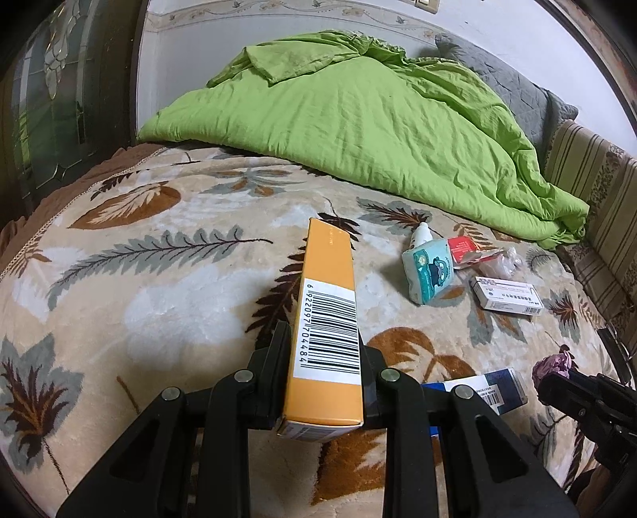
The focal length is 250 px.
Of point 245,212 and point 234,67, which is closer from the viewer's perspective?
point 245,212

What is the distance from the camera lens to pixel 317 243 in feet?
0.396

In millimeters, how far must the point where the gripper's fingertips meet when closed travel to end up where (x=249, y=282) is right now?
93

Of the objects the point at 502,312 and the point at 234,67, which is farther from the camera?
the point at 234,67

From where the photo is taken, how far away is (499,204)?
0.518m

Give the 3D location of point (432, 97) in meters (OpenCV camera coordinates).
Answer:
(0.350, -0.507, 0.551)

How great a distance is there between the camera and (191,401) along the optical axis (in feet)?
0.220

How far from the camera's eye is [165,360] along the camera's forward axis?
130 millimetres

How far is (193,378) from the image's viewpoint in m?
0.127

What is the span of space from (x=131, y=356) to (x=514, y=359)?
1.147 feet

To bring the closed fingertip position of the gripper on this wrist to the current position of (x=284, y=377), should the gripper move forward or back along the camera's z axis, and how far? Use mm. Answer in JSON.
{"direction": "back", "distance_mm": 50}

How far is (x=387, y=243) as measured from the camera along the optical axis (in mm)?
310

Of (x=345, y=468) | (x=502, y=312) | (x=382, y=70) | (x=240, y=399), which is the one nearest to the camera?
(x=240, y=399)

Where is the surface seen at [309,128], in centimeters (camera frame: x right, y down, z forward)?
(-1.5, -27.5, 43.9)

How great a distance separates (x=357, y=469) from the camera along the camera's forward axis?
103 millimetres

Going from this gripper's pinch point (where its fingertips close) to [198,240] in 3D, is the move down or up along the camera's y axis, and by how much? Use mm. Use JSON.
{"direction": "up", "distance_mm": 61}

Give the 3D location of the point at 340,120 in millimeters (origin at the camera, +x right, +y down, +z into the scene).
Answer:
(49, -301, 444)

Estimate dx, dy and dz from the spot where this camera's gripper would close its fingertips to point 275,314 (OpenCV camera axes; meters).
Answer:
(-0.032, 0.003, 0.054)

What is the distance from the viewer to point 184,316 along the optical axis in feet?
0.529

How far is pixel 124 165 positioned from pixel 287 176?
1.172 feet

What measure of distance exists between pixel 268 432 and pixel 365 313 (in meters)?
0.129

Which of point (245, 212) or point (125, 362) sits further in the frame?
point (245, 212)

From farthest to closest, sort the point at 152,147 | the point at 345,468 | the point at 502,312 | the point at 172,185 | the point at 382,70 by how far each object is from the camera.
the point at 382,70 > the point at 152,147 > the point at 172,185 > the point at 502,312 > the point at 345,468

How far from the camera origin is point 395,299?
9.11 inches

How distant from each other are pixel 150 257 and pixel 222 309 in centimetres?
10.5

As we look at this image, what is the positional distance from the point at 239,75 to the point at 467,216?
65.1cm

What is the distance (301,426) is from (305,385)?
0.045 ft
